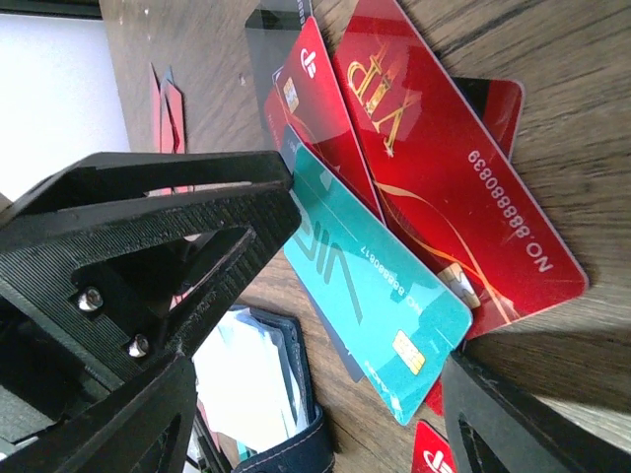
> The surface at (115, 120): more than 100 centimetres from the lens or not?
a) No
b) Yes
a)
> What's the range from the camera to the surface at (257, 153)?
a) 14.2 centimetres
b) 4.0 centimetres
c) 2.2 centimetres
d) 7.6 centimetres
a)
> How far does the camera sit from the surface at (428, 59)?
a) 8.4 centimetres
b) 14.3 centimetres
a)
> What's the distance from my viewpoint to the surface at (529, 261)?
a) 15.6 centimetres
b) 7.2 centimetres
b)
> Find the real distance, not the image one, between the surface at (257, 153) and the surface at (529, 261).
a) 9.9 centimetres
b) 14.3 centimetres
a)
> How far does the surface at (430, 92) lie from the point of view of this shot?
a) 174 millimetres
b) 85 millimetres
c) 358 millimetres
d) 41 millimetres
b)
